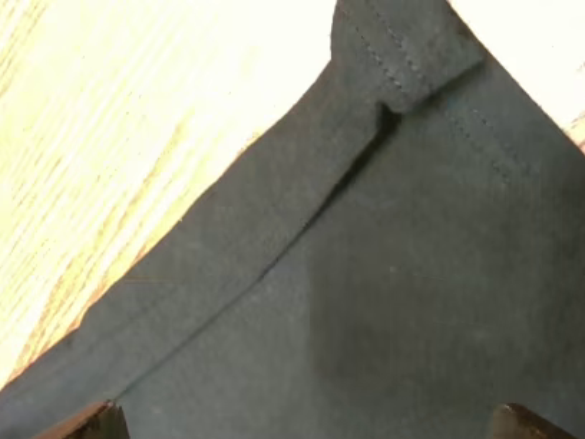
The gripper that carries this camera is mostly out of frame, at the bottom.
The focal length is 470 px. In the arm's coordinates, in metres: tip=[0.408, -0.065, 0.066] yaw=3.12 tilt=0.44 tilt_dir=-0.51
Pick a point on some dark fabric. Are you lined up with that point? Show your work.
Dark fabric: pixel (413, 274)
Where the gripper would land: (388, 313)
Gap right in the image: about 0.008 m
Gap up in the image: about 0.015 m
Image right, in the arm's axes = (cos(yaw), sin(yaw)) = (cos(3.12), sin(3.12)) = (-1.000, 0.022)
Image up, in the arm's axes = (-sin(yaw), cos(yaw)) = (-0.022, -1.000)
Move = gap right * image right + gap up * image up = 0.008 * (-1.000, 0.022) + 0.015 * (-0.022, -1.000) = (-0.008, -0.015) m
Target = tip + move = (0.408, -0.065) + (-0.008, -0.015) = (0.400, -0.080) m
Distance to move = sqrt((-0.008)^2 + (-0.015)^2) = 0.017 m
Lined up (within 0.02 m)? 0.017 < 0.02, so yes
